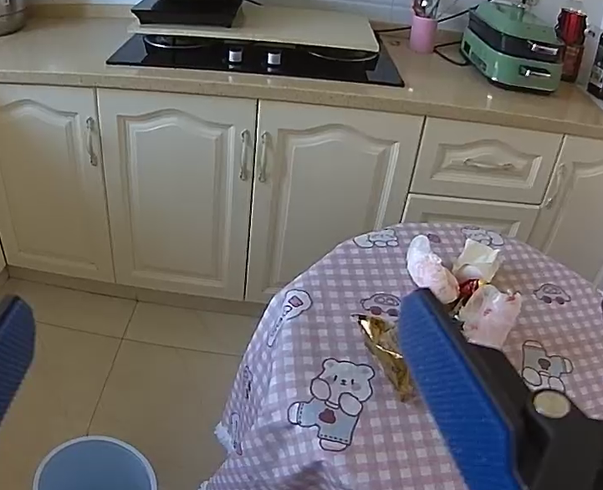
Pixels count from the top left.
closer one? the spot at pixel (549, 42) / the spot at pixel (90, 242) the spot at pixel (549, 42)
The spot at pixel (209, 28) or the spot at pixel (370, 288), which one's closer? the spot at pixel (370, 288)
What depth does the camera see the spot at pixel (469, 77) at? ~1.34 m
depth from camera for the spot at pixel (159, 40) ~1.31 m
